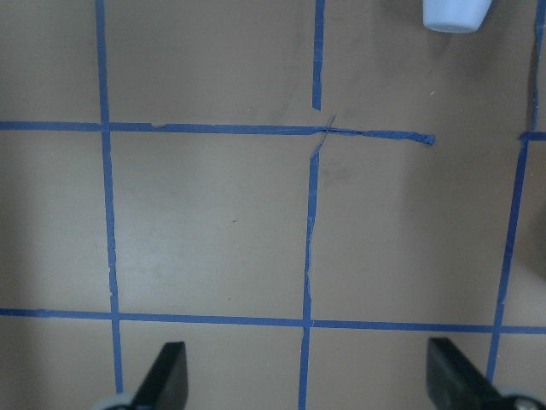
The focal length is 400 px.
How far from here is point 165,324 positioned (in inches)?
20.25

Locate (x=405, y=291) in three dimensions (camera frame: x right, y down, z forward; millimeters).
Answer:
(163, 108, 496)

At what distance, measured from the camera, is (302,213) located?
0.480 meters

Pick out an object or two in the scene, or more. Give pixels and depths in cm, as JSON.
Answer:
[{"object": "cup", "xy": [456, 12], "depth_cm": 37.8}]

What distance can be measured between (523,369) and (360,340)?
0.713 ft

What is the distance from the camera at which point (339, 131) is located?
18.05 inches

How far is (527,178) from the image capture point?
1.519 ft

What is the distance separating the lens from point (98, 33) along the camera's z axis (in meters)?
0.444

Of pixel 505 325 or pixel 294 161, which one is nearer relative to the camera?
pixel 294 161

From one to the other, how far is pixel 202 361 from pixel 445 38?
49.1cm

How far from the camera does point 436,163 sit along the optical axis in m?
0.463

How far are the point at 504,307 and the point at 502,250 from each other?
0.249ft

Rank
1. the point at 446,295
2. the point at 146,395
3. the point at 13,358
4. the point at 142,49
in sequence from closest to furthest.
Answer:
the point at 146,395, the point at 142,49, the point at 446,295, the point at 13,358

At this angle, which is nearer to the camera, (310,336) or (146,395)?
(146,395)

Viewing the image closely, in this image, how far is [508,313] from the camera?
49.8 centimetres

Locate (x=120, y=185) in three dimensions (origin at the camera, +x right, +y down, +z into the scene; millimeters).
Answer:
(-186, -23, 478)

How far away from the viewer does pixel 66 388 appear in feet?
1.768

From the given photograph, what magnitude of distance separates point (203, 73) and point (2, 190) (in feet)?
0.939
